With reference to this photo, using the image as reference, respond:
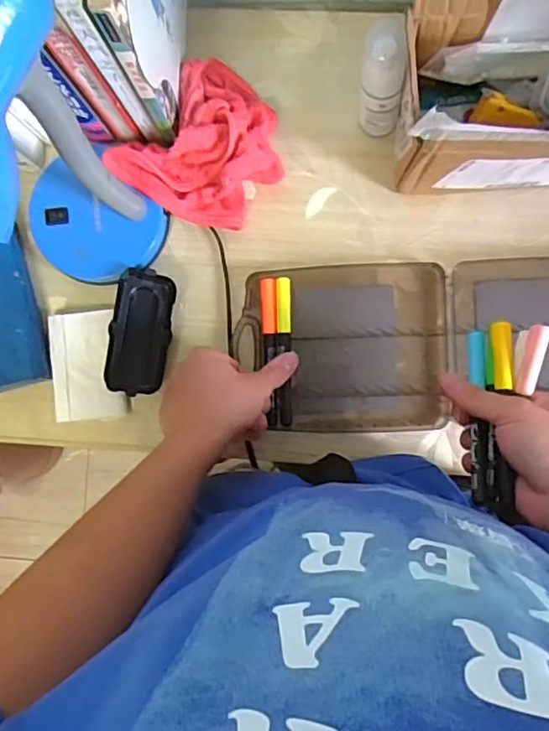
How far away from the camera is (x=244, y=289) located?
1.759ft

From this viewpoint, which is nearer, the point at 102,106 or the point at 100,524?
the point at 100,524

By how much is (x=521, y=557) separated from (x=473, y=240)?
0.33m

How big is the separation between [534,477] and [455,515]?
87mm

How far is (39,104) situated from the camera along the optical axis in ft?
1.11

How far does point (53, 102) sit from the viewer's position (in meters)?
0.35

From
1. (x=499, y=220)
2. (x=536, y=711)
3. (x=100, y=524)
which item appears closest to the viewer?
(x=536, y=711)

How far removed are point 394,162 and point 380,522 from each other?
14.24 inches

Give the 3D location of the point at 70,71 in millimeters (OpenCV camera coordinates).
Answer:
(-148, -214, 420)

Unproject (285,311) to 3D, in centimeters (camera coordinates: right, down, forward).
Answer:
(1.0, -4.9, 52.1)

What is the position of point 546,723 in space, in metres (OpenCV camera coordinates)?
(0.083, 0.109, 0.175)

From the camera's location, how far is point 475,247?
0.52 metres

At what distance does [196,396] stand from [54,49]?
0.26 metres

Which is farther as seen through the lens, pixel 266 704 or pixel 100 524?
pixel 100 524

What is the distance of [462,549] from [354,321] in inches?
11.81

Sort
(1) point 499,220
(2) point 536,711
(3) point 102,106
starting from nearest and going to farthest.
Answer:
(2) point 536,711 → (3) point 102,106 → (1) point 499,220

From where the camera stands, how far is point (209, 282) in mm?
546

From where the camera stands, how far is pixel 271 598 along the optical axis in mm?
241

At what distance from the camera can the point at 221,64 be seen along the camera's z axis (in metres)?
0.53

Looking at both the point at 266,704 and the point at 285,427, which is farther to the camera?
the point at 285,427

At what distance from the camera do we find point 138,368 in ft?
1.71

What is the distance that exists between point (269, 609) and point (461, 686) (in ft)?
0.26

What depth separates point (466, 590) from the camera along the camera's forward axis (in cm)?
23.2
